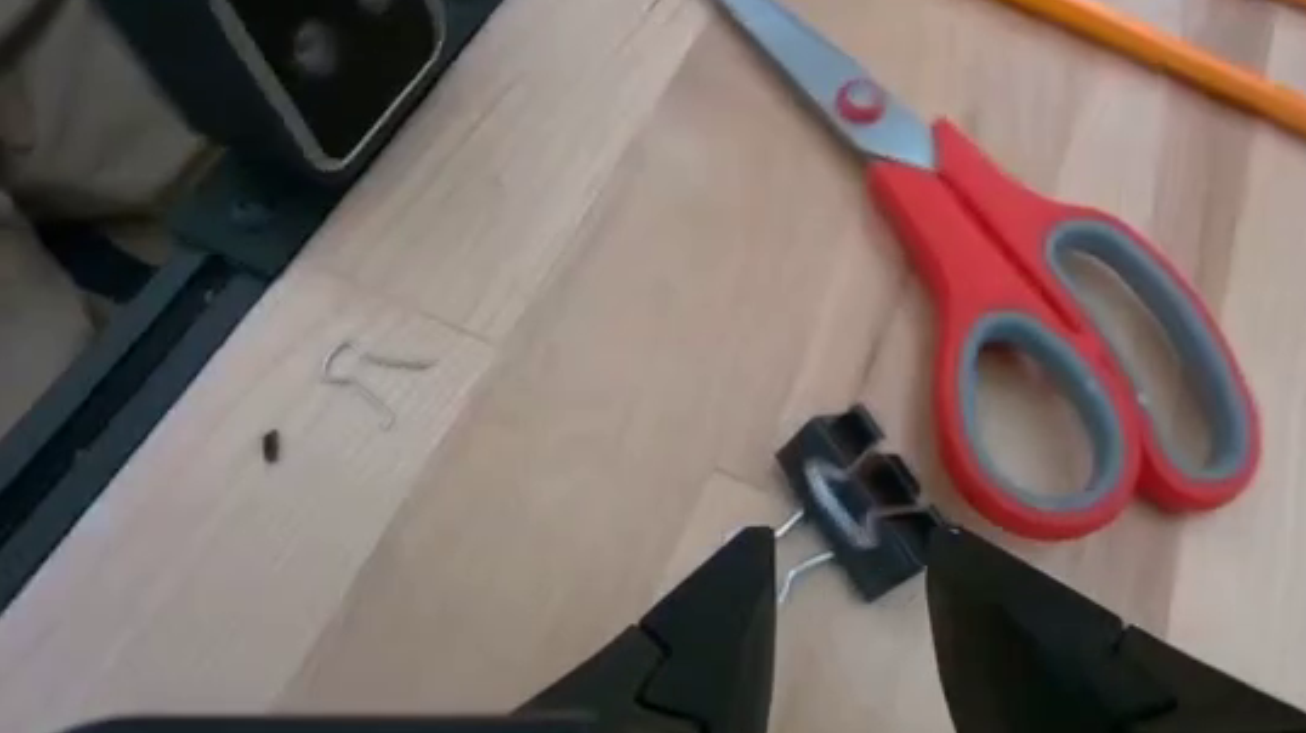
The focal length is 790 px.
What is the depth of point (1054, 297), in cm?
16.2
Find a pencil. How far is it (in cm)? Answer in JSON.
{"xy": [1290, 115], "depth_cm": 20.3}
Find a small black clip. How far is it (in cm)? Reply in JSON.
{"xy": [853, 481], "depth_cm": 14.4}
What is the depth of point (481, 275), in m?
0.154
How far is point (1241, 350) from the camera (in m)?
0.178
